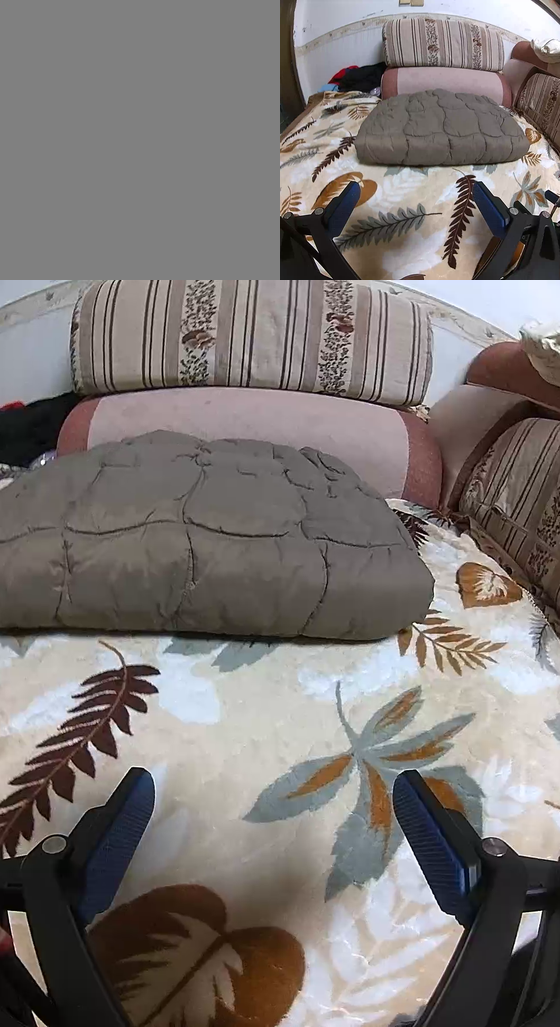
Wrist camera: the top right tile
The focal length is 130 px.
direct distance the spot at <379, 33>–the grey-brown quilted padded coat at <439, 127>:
0.861 metres.
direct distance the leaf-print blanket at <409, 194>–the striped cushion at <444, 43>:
0.742 metres.
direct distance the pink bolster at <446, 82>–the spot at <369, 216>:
0.671 metres.
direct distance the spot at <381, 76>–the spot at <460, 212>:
0.782 metres.
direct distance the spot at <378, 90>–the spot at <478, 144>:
0.643 metres.
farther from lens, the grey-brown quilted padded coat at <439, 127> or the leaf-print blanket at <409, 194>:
The grey-brown quilted padded coat.
